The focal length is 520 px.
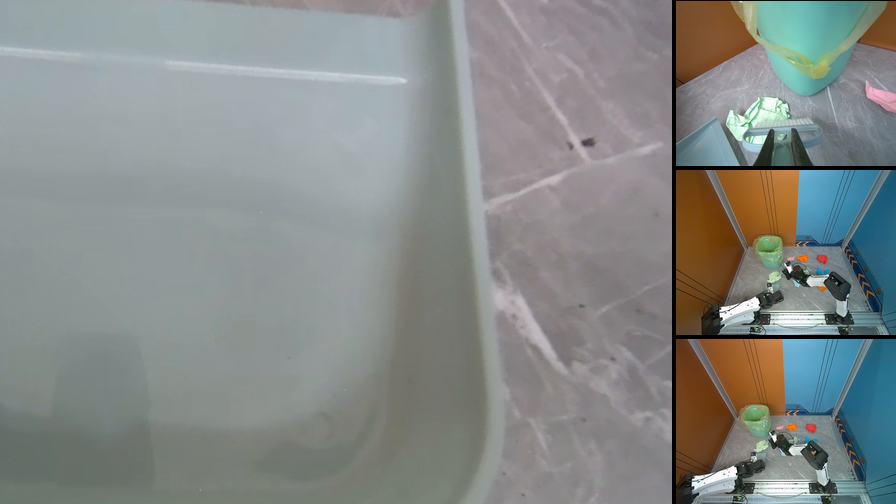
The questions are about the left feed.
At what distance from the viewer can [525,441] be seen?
0.15m

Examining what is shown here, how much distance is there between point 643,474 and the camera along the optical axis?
0.16m

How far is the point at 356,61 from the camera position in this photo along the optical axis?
0.13 metres

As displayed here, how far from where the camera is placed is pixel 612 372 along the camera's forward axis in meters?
0.16

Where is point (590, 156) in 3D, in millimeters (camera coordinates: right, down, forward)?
(62, -22, 170)

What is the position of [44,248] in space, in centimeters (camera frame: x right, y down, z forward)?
(-6.1, -0.1, 9.9)

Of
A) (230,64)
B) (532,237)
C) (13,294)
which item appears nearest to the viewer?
(13,294)

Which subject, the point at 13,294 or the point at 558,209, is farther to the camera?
the point at 558,209

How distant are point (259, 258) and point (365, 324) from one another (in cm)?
2.8

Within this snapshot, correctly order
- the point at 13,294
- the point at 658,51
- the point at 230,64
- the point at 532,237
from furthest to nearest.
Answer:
the point at 658,51 > the point at 532,237 > the point at 230,64 > the point at 13,294

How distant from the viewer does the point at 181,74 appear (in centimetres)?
11.9

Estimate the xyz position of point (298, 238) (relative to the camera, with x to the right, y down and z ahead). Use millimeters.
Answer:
(-9, -3, 122)

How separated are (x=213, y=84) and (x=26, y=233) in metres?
0.05

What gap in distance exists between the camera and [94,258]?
10.3 centimetres

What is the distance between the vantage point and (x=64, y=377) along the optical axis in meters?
0.10

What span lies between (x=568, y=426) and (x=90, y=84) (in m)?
0.14

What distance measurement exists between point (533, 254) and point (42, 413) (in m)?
0.13

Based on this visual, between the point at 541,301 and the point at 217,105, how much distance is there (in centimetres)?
9.7

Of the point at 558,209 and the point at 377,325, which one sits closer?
the point at 377,325

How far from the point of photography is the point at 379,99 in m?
0.13

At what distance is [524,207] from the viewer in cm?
16.2

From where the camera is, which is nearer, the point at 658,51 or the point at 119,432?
the point at 119,432

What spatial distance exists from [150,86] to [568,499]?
0.464 feet
